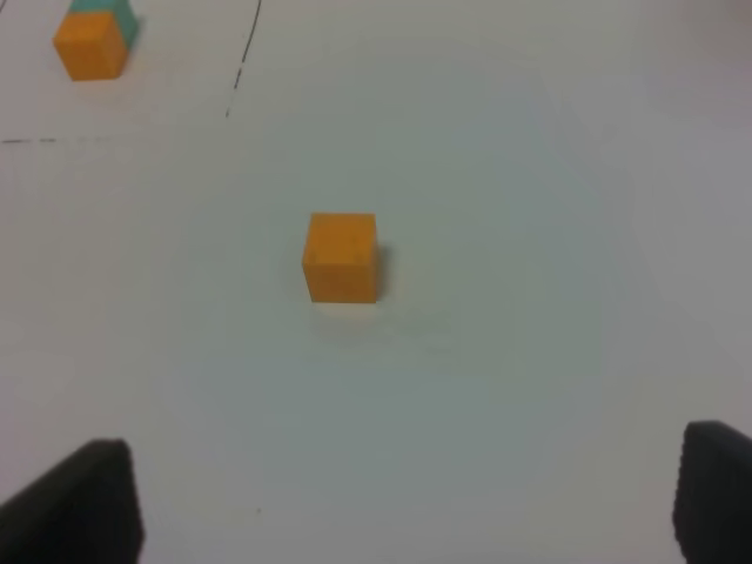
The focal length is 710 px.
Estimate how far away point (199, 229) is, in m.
0.49
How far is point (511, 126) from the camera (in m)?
0.53
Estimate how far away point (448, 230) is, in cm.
47.1
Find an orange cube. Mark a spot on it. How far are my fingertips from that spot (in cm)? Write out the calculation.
Where the fingertips would meet: pixel (401, 468), depth ≈ 12.0 cm
Orange cube: pixel (342, 254), depth ≈ 41.1 cm
Ahead = object depth - fingertip depth = 41.1 - 12.0 = 29.1 cm
Right of the fingertips ≈ -2.3 cm
Down from the fingertips ≈ -4.9 cm
Straight-line distance = sqrt(ahead^2 + right^2 + down^2) = sqrt(29.1^2 + (-2.3)^2 + (-4.9)^2) = 29.6 cm
